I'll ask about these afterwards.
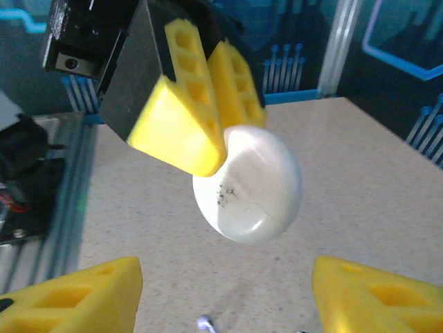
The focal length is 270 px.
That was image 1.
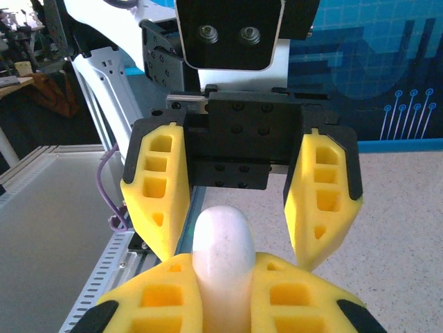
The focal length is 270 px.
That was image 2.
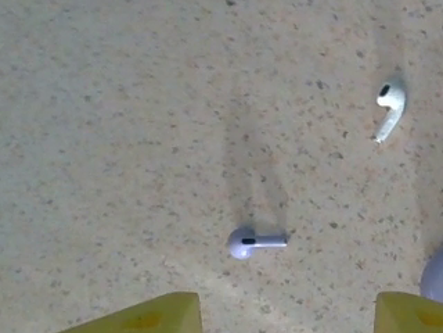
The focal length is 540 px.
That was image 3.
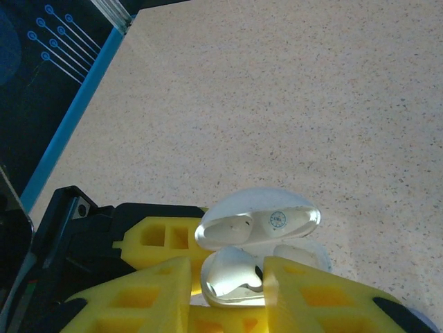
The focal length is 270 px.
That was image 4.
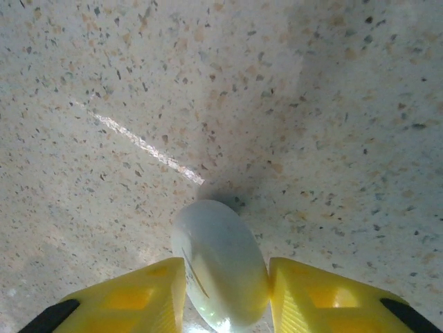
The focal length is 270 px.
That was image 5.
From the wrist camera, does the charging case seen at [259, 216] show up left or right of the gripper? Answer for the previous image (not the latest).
right
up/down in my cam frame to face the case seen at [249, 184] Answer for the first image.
up
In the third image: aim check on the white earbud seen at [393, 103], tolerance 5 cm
no
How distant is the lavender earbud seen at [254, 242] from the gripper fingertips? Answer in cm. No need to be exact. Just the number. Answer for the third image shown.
20
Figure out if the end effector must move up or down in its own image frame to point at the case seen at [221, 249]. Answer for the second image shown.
up
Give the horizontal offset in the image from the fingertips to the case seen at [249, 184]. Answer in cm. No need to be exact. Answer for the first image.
right by 1
